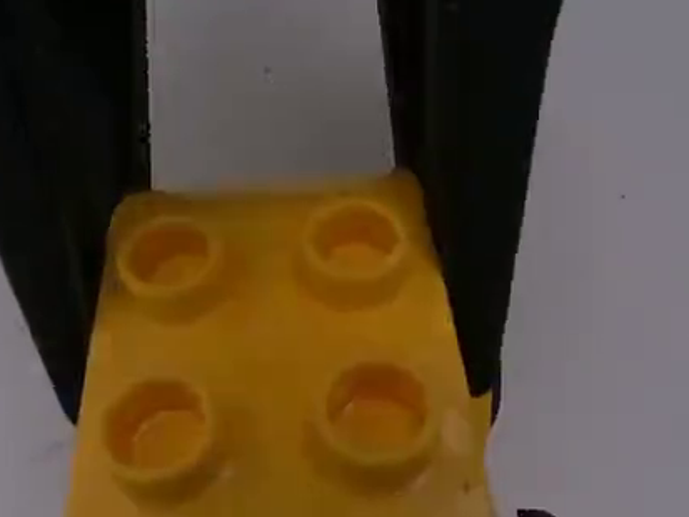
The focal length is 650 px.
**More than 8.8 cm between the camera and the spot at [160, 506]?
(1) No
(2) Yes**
(1) No

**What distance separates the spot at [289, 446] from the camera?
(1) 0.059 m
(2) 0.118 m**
(1) 0.059 m

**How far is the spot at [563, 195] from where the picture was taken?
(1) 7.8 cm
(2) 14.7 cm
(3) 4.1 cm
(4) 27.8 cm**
(2) 14.7 cm

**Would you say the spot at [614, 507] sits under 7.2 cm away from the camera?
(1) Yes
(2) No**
(2) No

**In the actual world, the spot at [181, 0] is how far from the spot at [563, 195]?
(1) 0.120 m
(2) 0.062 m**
(1) 0.120 m

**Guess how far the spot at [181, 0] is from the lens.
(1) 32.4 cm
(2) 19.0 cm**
(2) 19.0 cm

